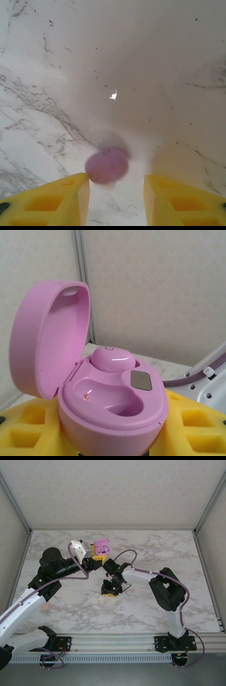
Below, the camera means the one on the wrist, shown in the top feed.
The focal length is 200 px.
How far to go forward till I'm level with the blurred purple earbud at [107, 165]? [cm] Something like 0.6 centimetres.
